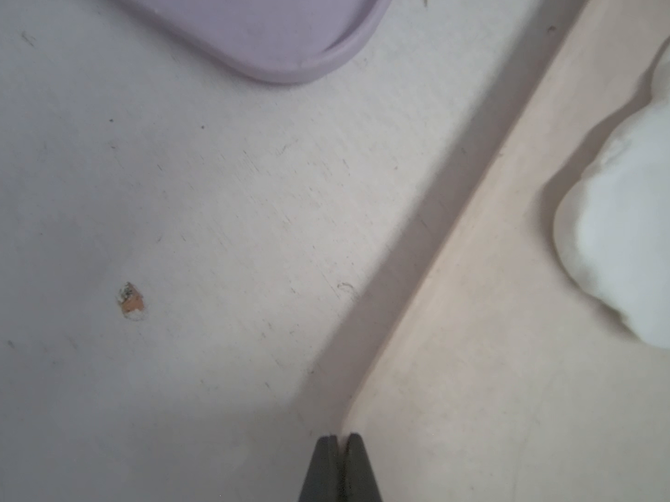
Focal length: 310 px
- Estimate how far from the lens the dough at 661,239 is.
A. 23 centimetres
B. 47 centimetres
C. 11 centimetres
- C
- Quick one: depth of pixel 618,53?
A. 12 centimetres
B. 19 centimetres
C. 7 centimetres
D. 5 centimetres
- A
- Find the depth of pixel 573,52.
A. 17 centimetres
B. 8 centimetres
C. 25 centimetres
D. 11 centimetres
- D
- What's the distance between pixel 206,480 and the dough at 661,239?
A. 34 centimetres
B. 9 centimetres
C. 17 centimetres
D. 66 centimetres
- C
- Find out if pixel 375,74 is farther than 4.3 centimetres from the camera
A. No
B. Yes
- B
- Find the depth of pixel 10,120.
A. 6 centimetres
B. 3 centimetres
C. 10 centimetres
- C
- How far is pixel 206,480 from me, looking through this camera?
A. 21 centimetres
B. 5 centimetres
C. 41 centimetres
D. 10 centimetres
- D
